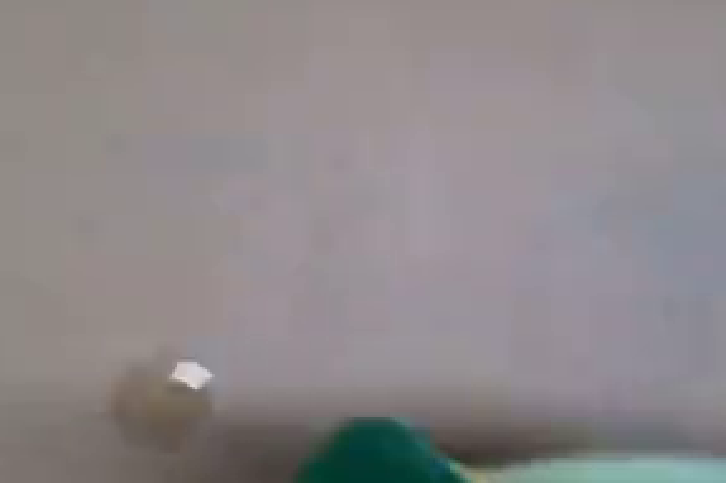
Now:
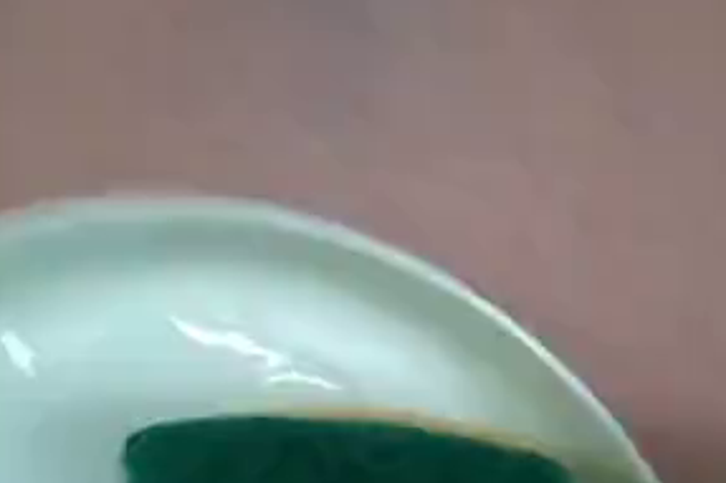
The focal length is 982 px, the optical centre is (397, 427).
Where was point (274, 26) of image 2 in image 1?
[633, 272]
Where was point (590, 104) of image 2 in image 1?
out of view
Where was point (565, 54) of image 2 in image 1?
out of view
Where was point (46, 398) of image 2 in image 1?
out of view
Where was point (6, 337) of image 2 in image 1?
out of view
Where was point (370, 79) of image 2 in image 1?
out of view
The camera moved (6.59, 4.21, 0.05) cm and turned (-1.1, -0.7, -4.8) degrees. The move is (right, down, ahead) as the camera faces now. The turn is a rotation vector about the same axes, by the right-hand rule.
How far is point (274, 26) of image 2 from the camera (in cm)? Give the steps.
Match in image 1: (633, 272)
Lens distortion: small
Corrected for the turn = (633, 272) rotated by (1.1, 0.7, 4.8) degrees = (659, 273)
Shift in x = 659 − 274 = 385 px
Pixels from centre = 659 − 397 = 262 px
Depth = (focal length × move right − pixels from centre × move ahead) / shift = (982 × 6.59 − 262 × 0.05) / 385 = (6471.38 − 13.1) / 385 = 6458.28 / 385 = 16.8 cm
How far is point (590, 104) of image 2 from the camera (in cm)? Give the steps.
Match in image 1: out of view, so can't triangulate
Depth ≈ 16.3 cm
